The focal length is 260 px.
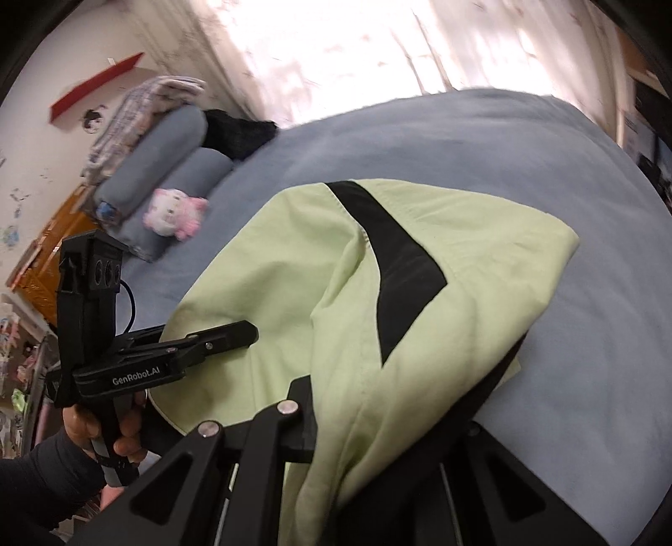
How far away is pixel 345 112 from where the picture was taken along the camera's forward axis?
0.973 metres

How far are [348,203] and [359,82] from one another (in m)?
1.126

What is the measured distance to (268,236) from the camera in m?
0.237

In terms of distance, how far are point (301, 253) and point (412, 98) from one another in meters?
1.001

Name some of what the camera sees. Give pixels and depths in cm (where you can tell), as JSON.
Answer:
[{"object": "pink plush toy", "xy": [174, 212], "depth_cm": 69.7}, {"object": "black cloth", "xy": [239, 132], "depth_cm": 106.7}, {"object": "garment", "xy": [420, 260]}]

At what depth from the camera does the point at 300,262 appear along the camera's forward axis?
20.6 centimetres

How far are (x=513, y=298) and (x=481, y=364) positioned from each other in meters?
0.030

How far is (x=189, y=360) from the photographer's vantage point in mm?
133

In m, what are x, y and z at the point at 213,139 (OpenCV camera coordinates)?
(-0.631, -0.765, 1.043)

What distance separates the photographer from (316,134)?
2.842 ft

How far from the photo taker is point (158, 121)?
0.702 m

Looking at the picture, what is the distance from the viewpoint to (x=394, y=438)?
67 millimetres

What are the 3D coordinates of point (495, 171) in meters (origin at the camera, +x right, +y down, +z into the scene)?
(0.291, -0.217, 0.373)

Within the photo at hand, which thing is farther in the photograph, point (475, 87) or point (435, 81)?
point (435, 81)

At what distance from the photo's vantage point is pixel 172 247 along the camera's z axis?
2.549 ft

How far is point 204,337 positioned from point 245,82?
146.8cm

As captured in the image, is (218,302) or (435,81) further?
(435,81)

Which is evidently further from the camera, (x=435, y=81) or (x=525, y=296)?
(x=435, y=81)
